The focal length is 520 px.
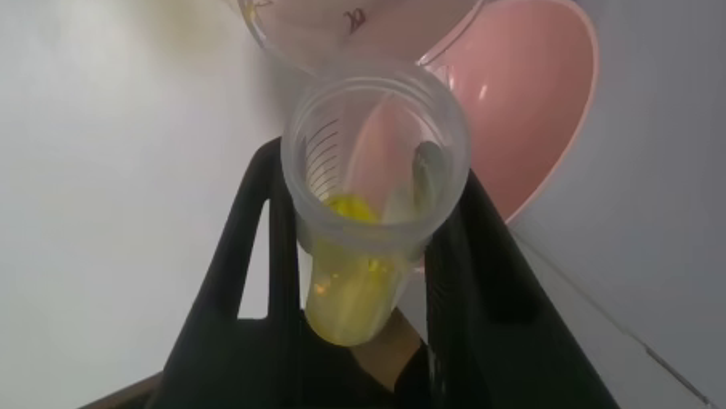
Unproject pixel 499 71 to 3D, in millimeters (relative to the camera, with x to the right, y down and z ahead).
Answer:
(74, -74, 292)

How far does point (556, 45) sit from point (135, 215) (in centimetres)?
22.5

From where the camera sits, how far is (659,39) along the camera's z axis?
0.297 meters

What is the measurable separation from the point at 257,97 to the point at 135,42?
6.5 cm

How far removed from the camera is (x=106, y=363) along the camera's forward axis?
0.307 m

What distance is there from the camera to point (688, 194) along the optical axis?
319mm

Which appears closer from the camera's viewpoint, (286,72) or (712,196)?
(286,72)

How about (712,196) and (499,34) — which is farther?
(712,196)

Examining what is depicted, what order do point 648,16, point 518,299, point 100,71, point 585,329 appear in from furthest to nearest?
point 585,329, point 648,16, point 100,71, point 518,299

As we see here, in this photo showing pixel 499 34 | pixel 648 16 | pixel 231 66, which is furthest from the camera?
pixel 648 16

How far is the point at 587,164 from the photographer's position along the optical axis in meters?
0.374

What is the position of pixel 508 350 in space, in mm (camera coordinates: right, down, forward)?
(20, 21, 77)

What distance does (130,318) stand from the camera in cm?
29.6

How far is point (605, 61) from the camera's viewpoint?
0.331 meters

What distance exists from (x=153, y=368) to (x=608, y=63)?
347 millimetres

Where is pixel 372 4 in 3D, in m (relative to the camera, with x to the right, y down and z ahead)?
(0.004, -0.099, 0.255)

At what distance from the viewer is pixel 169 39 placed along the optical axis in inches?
8.21

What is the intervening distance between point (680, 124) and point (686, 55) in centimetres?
3.9

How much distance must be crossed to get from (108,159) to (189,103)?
0.045 meters

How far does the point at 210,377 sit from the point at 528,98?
0.262 m

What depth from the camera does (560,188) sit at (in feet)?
1.328

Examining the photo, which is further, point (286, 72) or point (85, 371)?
point (85, 371)

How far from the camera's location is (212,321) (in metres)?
0.078
